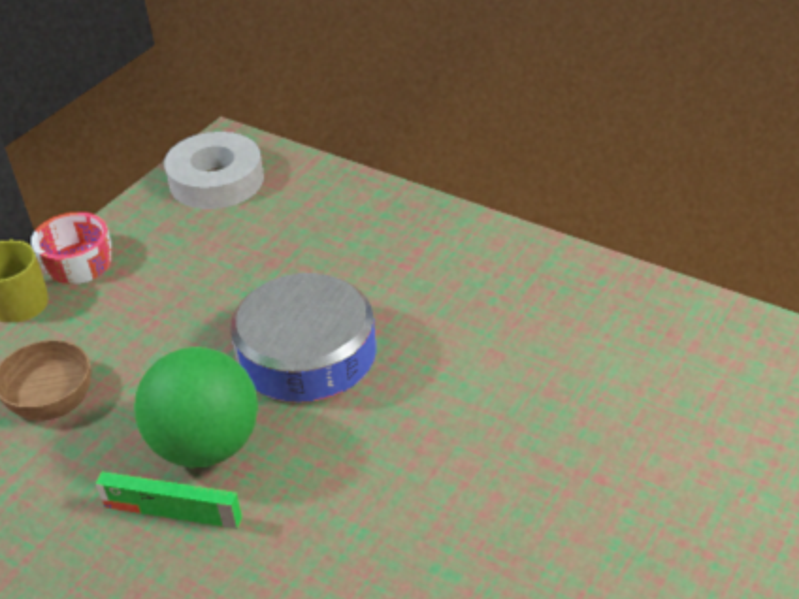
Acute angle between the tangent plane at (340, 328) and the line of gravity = 90°
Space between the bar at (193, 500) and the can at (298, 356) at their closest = 8 cm
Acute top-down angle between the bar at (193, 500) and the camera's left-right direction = 13°
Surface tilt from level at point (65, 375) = 0°
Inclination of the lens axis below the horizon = 42°
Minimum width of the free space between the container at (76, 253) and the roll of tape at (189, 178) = 6 cm
